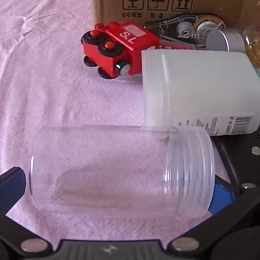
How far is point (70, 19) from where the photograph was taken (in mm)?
271

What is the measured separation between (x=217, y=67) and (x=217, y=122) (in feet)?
0.12

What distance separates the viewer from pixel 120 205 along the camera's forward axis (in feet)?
0.38

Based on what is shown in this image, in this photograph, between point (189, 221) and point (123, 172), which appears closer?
point (123, 172)

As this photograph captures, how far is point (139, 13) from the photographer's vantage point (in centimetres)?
23.0

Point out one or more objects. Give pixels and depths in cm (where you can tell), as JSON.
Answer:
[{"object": "correction-tape dispenser", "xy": [189, 27], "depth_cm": 23.4}, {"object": "clear plastic jar", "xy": [121, 170]}, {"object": "red toy train", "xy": [116, 46], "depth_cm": 18.8}, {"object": "pink cloth", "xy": [10, 70], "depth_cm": 21.6}]

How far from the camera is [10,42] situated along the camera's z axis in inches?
9.48

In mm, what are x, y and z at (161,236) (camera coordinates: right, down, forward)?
(19, 64, 144)

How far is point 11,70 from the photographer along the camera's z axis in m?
0.22

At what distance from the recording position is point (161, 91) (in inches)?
6.02

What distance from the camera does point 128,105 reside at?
0.665ft

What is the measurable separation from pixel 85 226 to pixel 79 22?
0.22 m

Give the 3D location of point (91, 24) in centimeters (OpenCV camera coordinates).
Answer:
(-4.2, -11.8, 26.8)

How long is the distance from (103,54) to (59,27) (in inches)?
4.45

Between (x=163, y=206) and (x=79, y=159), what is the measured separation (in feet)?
0.15

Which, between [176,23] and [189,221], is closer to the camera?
[189,221]

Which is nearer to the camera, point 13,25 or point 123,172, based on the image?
point 123,172

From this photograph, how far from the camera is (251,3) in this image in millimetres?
221
